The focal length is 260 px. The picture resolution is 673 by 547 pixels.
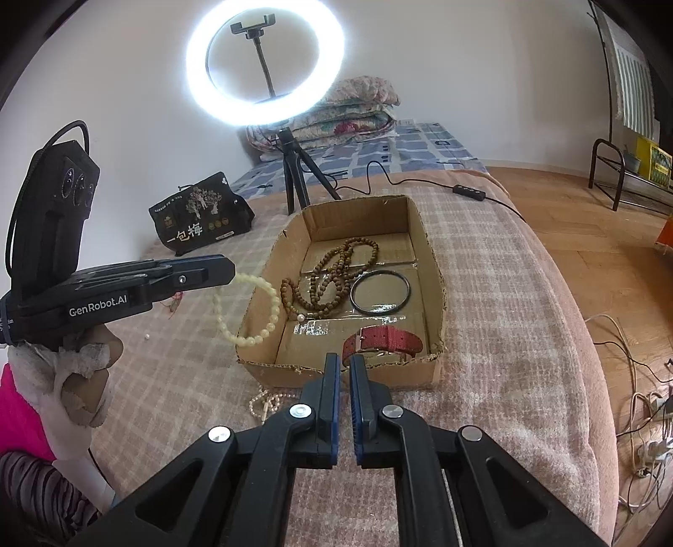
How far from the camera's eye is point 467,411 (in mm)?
177

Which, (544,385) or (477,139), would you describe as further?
(477,139)

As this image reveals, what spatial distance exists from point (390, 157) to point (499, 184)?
1.337 feet

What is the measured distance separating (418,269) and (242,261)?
29.6 cm

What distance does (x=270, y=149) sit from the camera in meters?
1.113

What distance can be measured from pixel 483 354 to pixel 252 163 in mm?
1374

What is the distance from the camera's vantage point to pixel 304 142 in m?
1.089

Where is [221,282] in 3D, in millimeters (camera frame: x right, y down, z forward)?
(-76, -7, 156)

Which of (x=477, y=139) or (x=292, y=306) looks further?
(x=477, y=139)

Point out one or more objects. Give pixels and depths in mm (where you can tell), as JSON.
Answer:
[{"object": "shallow brown cardboard box", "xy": [308, 344], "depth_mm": 261}, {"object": "black tripod", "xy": [288, 146], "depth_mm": 398}, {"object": "pale cream bead bracelet", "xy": [274, 303]}, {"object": "thin black bangle", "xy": [378, 312]}, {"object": "pink checked blanket", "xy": [504, 335], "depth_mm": 214}, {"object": "red leather watch strap", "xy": [387, 338], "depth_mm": 177}]

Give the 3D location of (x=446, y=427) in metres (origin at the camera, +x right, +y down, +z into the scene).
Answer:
(0.084, 0.106, 0.171)

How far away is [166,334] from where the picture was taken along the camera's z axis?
339 millimetres

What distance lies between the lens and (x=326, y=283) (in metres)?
0.322

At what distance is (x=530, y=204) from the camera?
0.955 m

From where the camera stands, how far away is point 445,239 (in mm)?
343

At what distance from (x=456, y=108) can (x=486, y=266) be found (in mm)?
1502

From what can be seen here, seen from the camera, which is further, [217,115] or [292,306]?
[217,115]

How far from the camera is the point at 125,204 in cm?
55.8
